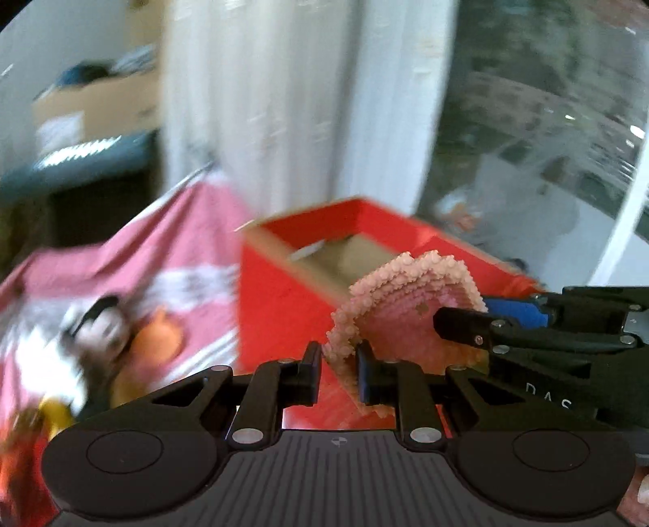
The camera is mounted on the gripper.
Straight-line distance, the red cardboard box at column 284, row 292 to the point at column 215, row 191: 29 centimetres.
The red cardboard box at column 284, row 292 appears at a camera distance of 32 centimetres.
Taking depth into account, the point at column 458, row 64 and the point at column 593, row 309 are 89 centimetres apart.
Out of the point at column 215, row 191 and the point at column 308, row 268, the one further from the camera is the point at column 215, row 191.
In this photo, of the point at column 333, row 355 and the point at column 165, row 334, the more distant one is the point at column 165, row 334.
The depth of the point at column 458, row 64 is 68 centimetres.
The point at column 141, row 283 appears at a camera distance of 47 centimetres.
The point at column 593, row 309 lies at roughly 12 centimetres from the camera.
